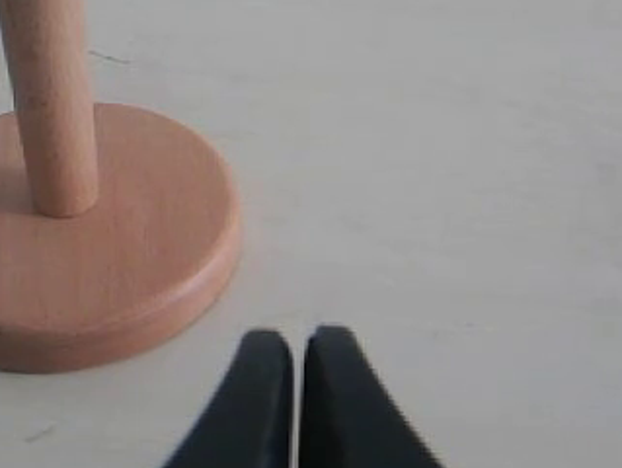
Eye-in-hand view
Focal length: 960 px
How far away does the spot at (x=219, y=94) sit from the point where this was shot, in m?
0.447 metres
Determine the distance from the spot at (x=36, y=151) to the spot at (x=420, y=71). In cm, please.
21.1 centimetres
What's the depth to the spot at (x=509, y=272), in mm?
372 millimetres
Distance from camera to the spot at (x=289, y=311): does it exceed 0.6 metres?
no
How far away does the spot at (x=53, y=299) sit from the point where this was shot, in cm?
32.3 centimetres
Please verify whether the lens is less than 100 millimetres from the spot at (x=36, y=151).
no
